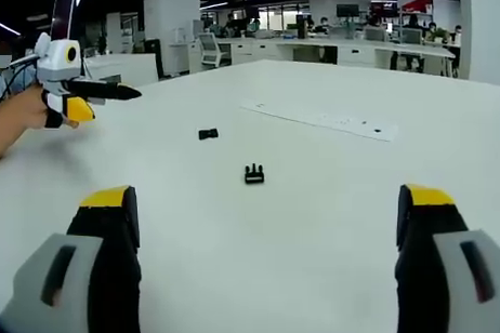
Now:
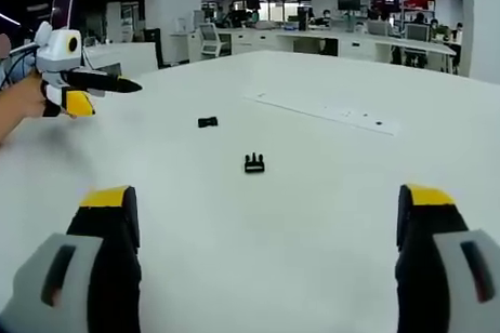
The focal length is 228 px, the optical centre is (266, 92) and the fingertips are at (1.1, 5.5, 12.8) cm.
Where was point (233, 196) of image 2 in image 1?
[232, 206]
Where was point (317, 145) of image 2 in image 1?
[316, 154]
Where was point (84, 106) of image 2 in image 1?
[85, 111]
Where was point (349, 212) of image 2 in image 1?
[346, 220]
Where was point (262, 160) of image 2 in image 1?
[261, 170]
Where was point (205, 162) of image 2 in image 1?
[205, 173]
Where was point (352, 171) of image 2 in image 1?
[350, 179]
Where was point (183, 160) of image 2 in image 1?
[183, 171]
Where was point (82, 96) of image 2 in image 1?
[83, 103]
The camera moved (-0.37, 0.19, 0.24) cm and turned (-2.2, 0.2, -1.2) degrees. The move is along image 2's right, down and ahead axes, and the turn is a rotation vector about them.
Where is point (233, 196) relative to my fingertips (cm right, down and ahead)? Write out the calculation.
Match in image 1: (232, 206)
Lens distortion: too large to triangulate
Estimated depth ~ 18.6 cm
Right of the camera ~ -2.9 cm
Down from the camera ~ 9.2 cm
Offset = (right, down, depth) - fingertips = (-2.9, 9.2, 18.6) - (1.1, 5.5, 12.8) = (-4.0, 3.7, 5.8) cm
Between the fingers? no
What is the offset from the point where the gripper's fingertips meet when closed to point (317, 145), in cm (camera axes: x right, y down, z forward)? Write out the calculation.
Match in image 1: (316, 154)
Lens distortion: small
With the camera's turn undone = (316, 154) rotated by (2.2, -0.2, 1.2) degrees = (313, 146)
Parallax in x = 313 - 317 = -4 px, too small to triangulate
Estimated depth ~ 26.6 cm
Right of the camera ~ 6.2 cm
Down from the camera ~ 6.4 cm
Offset = (right, down, depth) - fingertips = (6.2, 6.4, 26.6) - (1.1, 5.5, 12.8) = (5.1, 0.9, 13.8) cm
Between the fingers? no
